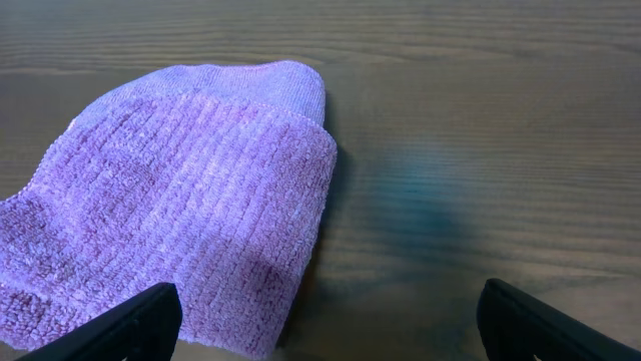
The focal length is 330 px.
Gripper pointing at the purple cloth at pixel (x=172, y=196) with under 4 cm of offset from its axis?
nope
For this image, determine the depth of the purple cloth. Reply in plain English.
It's roughly 16.1 cm from the lens.
